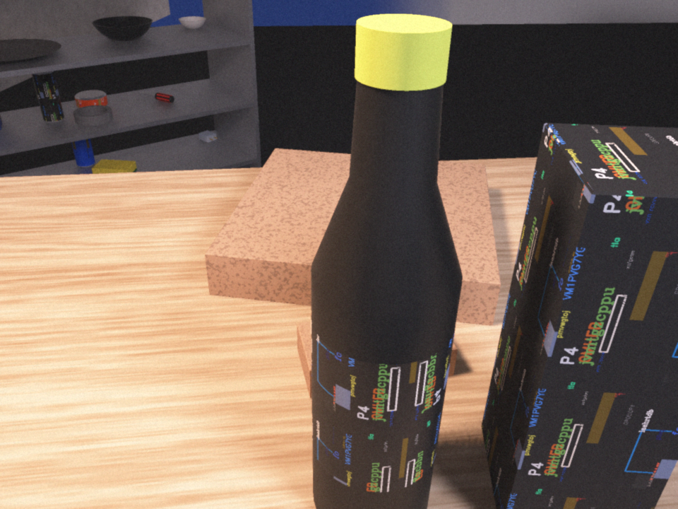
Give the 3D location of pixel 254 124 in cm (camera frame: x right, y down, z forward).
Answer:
(-25.8, -39.8, 180.9)

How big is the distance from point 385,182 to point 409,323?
0.052m

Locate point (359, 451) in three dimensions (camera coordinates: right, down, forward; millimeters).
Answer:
(8, 83, 250)

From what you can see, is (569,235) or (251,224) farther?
(251,224)

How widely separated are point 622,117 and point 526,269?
2.966 m

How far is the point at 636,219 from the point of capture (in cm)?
19.6

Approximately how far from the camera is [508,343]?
292 mm

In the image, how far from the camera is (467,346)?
0.407 metres

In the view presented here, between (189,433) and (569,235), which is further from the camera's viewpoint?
(189,433)

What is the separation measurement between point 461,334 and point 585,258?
220mm

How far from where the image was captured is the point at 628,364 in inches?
9.01

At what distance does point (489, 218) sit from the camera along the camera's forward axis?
48.7 centimetres

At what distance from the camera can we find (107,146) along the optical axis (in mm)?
2430

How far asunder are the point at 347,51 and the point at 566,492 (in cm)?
388.7

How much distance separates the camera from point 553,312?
22.5 cm

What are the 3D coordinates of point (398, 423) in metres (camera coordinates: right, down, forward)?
(0.024, 0.069, 0.240)

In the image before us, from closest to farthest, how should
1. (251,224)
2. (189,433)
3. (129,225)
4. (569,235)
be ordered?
(569,235), (189,433), (251,224), (129,225)

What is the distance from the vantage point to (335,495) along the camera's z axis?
10.77 inches

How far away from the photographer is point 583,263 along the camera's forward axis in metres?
0.206

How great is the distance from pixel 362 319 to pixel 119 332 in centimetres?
25.9

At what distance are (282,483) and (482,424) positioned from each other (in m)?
0.119

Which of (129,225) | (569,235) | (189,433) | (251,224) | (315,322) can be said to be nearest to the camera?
(569,235)
